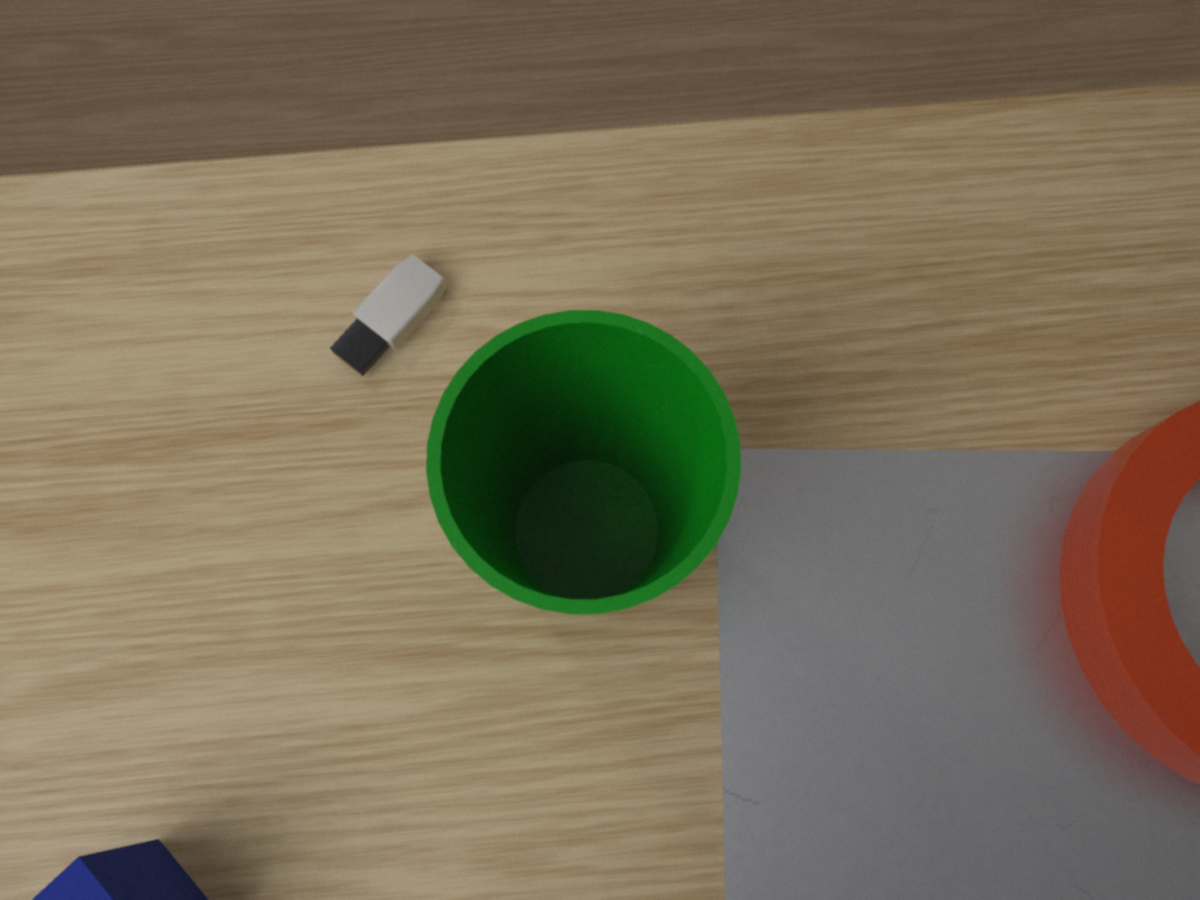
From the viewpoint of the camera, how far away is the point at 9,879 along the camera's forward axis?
28.2cm

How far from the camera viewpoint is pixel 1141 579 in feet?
0.916

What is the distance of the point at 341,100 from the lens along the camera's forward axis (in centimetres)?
130.9

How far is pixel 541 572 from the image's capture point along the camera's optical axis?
0.300m

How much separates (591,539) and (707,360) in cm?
6.5

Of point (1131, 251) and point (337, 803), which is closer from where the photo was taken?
point (337, 803)

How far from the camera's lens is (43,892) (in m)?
0.239

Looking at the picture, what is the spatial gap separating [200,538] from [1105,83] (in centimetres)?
133.6

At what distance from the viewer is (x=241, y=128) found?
1.298 metres

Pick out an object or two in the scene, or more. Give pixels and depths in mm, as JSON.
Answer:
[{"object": "USB stick", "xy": [389, 314], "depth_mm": 315}]

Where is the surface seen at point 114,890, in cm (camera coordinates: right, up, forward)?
(-10.9, -9.9, 24.2)

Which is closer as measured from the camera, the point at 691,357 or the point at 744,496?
the point at 691,357

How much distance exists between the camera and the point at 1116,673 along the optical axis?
27.9 centimetres

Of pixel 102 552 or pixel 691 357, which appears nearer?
pixel 691 357

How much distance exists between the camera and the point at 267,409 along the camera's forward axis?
1.037 ft

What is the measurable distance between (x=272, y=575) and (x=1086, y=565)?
222mm

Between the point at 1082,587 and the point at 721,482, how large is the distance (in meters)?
0.124

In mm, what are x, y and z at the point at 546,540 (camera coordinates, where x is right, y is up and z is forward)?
(-15, -25, 302)
